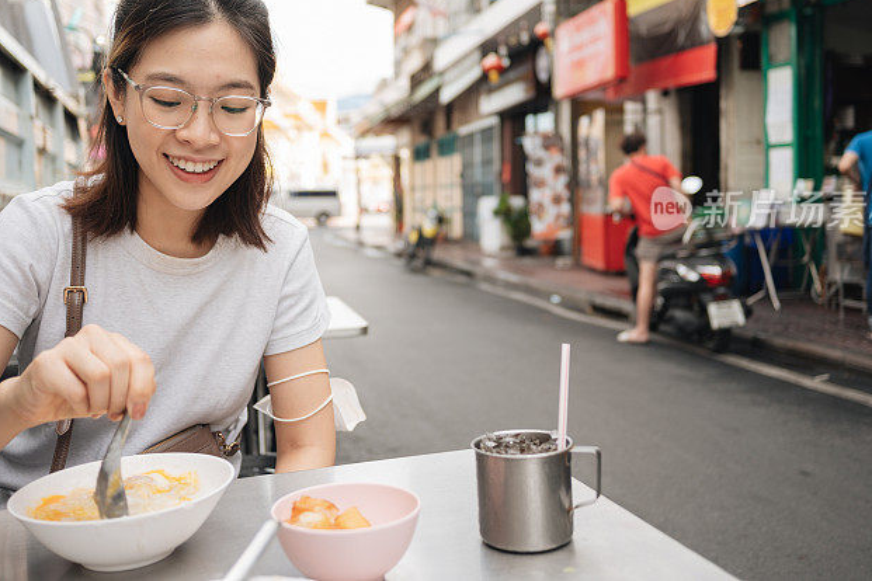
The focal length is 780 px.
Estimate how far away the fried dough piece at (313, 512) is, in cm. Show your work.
Edge pixels: (291, 509), (337, 517)
Real size ≈ 6.5 cm
Size in the image = √((337 − 291)² + (517 − 509)²) = 47 px
Distance = focal length × real size / size in the image = 780 × 6.5 / 47 = 107.9 cm
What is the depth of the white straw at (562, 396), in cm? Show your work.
Edge pixels: (565, 342), (562, 449)
Real size ≈ 16.8 cm
Size in the image = √((565 − 562)² + (449 − 342)²) = 107 px
Distance = focal length × real size / size in the image = 780 × 16.8 / 107 = 122.5 cm
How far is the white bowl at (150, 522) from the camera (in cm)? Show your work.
Edge pixels: (6, 509), (237, 470)
Real size ≈ 30.9 cm
Size in the image = √((237 − 6)² + (509 − 470)²) = 234 px
Distance = focal length × real size / size in the image = 780 × 30.9 / 234 = 103.0 cm
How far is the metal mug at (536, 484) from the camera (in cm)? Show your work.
Edge pixels: (476, 490), (602, 490)
Real size ≈ 18.3 cm
Size in the image = 602 − 476 = 126 px
Distance = focal length × real size / size in the image = 780 × 18.3 / 126 = 113.3 cm
